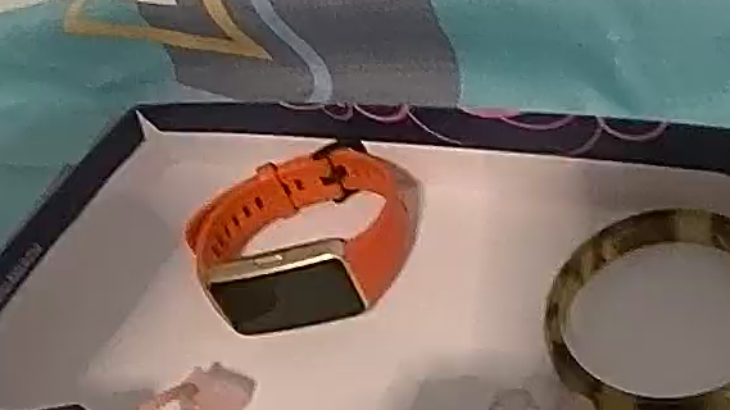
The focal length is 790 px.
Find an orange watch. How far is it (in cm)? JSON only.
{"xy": [317, 281], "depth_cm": 21.0}
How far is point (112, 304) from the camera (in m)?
0.266
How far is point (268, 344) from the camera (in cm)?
22.5
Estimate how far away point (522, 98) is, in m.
0.278
